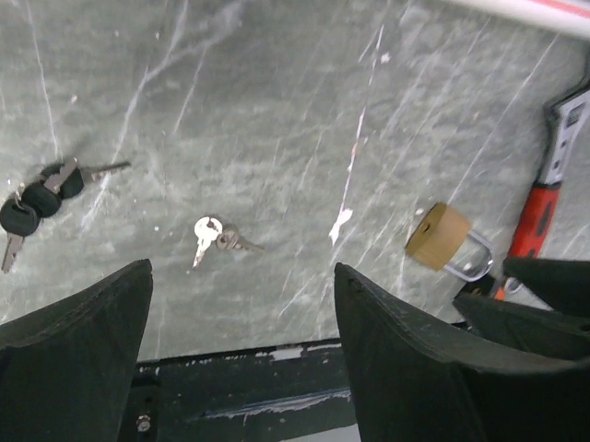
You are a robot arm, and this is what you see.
Asked to hand over the left-hand one of the two as seen in the picture, which would you give, the red-handled adjustable wrench at column 570, row 108 or the small key at column 230, row 241? the small key
Reading the picture upward from its lower edge, which comes last, the red-handled adjustable wrench at column 570, row 108 or the small key at column 230, row 241? the red-handled adjustable wrench
For a person standing where the camera is and facing the same way, which hand, right or left, is farther from the red-handled adjustable wrench at column 570, row 108? left
